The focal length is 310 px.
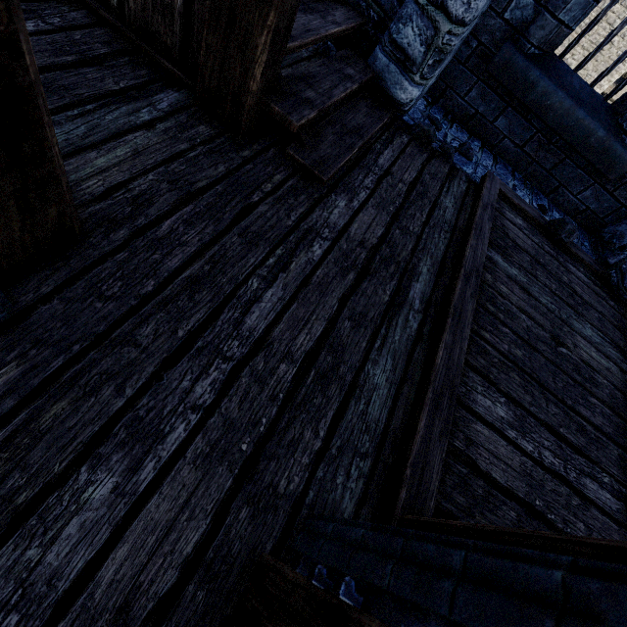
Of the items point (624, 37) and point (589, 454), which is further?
point (624, 37)

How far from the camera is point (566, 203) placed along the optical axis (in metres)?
3.95

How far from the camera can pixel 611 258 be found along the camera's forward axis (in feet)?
11.6

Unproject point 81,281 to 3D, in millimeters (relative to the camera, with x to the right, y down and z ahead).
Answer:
(-937, -129, 1268)

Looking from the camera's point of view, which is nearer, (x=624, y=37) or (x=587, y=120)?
(x=587, y=120)

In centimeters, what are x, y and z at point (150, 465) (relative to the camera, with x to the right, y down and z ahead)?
(-57, 53, 110)

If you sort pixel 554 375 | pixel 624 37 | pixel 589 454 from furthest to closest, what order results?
pixel 624 37 → pixel 554 375 → pixel 589 454

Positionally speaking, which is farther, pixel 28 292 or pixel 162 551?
pixel 28 292

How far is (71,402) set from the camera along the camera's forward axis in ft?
3.55

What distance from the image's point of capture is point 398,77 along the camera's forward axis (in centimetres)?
281

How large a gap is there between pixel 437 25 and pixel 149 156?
247 centimetres

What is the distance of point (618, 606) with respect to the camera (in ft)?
1.23

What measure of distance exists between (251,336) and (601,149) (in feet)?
13.9

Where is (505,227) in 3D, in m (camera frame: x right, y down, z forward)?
(1.80, -0.81, 2.95)

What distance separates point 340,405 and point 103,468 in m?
0.95

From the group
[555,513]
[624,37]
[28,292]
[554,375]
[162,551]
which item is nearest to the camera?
[162,551]

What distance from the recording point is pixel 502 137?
12.4 feet

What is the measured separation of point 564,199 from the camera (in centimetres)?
393

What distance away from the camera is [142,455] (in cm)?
110

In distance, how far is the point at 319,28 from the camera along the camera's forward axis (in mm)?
2277

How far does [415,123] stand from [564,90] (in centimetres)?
160

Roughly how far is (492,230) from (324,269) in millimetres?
1872

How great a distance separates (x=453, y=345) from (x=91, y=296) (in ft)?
6.04
